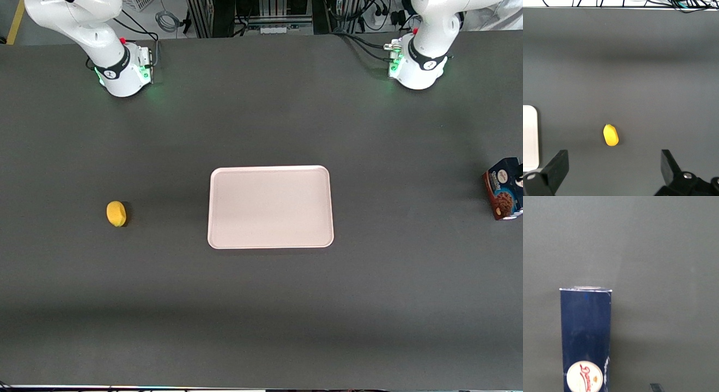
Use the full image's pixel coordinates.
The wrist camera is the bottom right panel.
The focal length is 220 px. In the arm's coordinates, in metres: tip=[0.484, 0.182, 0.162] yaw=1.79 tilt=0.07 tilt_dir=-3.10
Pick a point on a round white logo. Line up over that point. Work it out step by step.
Round white logo: at (585, 370)
Spot straight below the gripper: (583, 366)
Offset right in the image: about 0.002 m
Offset up in the image: about -0.002 m
Image right, in the arm's axes = (cos(yaw), sin(yaw)) = (cos(1.79), sin(1.79)) = (-0.217, 0.976)
Image up, in the arm's axes = (-sin(yaw), cos(yaw)) = (-0.976, -0.217)
Move = offset right * image right + offset up * image up = 0.002 * (-0.217, 0.976) + (-0.002) * (-0.976, -0.217) = (0.002, 0.002) m
Target = tip + move = (0.484, 0.182) + (0.002, 0.002) = (0.486, 0.184) m
Length of the move = sqrt(0.002^2 + 0.002^2) = 0.003 m
Lined up to begin with (within 0.02 m)? 0.003 < 0.02, so yes
